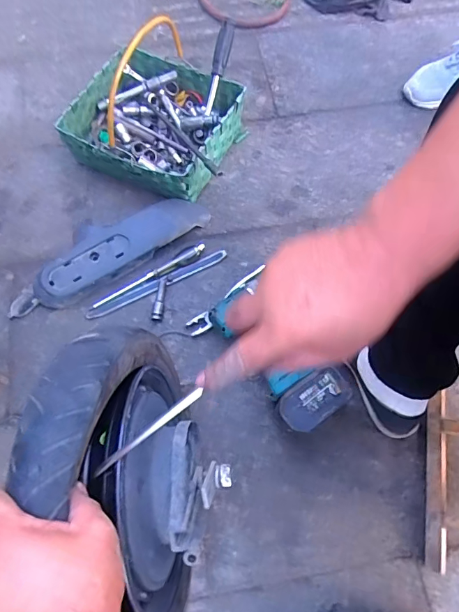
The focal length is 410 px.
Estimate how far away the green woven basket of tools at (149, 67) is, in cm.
88.2
